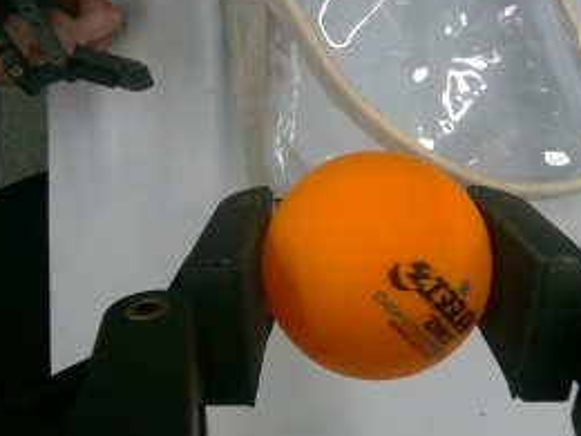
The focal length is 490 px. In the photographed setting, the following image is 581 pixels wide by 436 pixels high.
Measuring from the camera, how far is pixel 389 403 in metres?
0.298

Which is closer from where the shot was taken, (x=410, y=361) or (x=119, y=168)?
(x=410, y=361)

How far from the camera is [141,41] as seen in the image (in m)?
0.397

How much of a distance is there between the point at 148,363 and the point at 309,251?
0.034 m

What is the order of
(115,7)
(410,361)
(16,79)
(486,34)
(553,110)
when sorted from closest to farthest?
(410,361) < (16,79) < (553,110) < (486,34) < (115,7)

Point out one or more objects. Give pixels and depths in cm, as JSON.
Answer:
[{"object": "orange ball", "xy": [376, 264], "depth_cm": 8.2}]

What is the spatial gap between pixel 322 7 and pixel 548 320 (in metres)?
0.348

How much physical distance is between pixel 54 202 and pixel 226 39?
17.8 cm

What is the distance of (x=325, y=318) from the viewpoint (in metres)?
0.085

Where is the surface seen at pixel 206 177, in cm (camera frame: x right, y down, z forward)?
(-5.9, -2.9, 35.9)

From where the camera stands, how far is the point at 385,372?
88 mm

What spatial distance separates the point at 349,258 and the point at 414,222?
0.013m

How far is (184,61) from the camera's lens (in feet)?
1.266

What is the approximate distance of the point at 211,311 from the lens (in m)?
0.079

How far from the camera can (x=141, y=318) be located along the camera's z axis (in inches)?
2.89

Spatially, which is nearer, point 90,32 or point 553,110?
point 553,110

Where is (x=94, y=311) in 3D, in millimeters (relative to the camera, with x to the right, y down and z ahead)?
(-136, 66, 351)

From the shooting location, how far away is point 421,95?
0.342 meters
